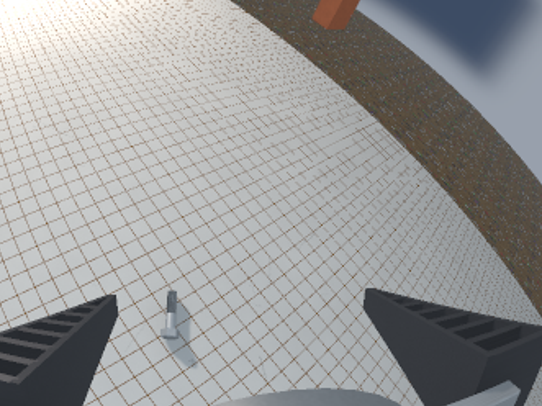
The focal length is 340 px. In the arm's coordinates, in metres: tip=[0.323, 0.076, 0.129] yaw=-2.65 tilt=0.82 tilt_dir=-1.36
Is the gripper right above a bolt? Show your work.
Bolt: at (171, 318)
Where the gripper would land if lowered straight down: (199, 344)
Gap right in the picture ≈ -0.018 m
Gap up in the picture ≈ 0.013 m
Picture right, in the arm's axes = (cos(yaw), sin(yaw)) = (cos(-2.65), sin(-2.65)) = (-0.882, -0.472)
Picture up, in the arm's axes = (-sin(yaw), cos(yaw)) = (0.472, -0.882)
Move = gap right · picture right + gap up · picture up = -0.018 · (-0.882, -0.472) + 0.013 · (0.472, -0.882) = (0.022, -0.003) m
New position = tip + move = (0.323, 0.076) + (0.022, -0.003) = (0.345, 0.073) m
Distance to move = √(0.022² + (-0.003)²) = 0.022 m
Lined up (within 0.02 m)? 0.022 ≥ 0.02, so no
